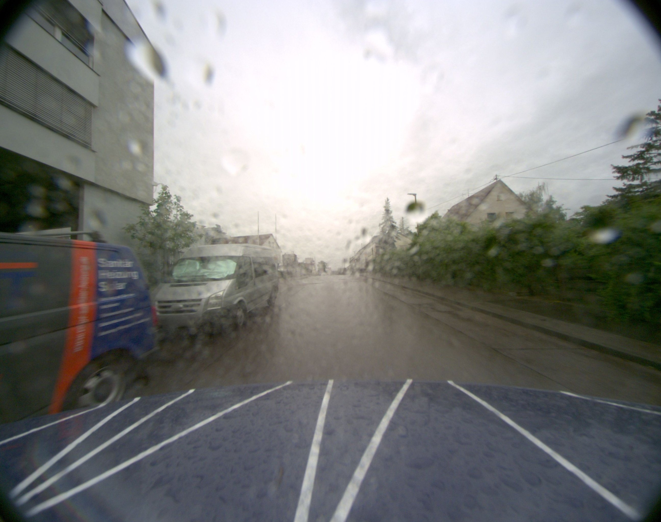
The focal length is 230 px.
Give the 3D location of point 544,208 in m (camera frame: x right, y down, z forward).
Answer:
(33.27, -8.55, 36.33)

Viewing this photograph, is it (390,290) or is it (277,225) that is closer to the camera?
(390,290)

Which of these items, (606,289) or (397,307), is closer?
(606,289)

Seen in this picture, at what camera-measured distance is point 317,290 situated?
553 inches

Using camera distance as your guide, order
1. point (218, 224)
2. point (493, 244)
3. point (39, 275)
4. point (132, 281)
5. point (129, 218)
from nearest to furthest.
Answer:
point (39, 275)
point (132, 281)
point (493, 244)
point (129, 218)
point (218, 224)

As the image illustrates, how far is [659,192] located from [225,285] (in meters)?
33.9

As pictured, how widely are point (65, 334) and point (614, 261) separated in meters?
8.88

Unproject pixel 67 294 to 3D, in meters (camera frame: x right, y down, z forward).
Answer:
(-2.51, 0.29, 2.20)

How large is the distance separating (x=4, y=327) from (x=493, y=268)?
37.5ft

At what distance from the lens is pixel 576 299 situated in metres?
6.18

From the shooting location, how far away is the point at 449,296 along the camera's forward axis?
389 inches

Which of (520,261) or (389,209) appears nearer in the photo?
(520,261)

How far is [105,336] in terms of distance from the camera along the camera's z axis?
2.42 m

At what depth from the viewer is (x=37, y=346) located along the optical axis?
6.09ft

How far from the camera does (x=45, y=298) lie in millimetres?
2003

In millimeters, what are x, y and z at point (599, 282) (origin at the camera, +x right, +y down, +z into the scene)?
(6261, 438, 5426)

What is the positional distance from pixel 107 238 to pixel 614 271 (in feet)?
56.1

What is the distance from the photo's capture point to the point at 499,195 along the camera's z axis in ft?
86.6

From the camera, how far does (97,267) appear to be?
2545mm

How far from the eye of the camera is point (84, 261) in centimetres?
242

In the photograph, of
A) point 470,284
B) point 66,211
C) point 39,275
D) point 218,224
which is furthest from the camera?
point 218,224

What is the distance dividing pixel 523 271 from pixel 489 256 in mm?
1203

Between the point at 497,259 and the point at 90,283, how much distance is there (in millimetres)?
11054
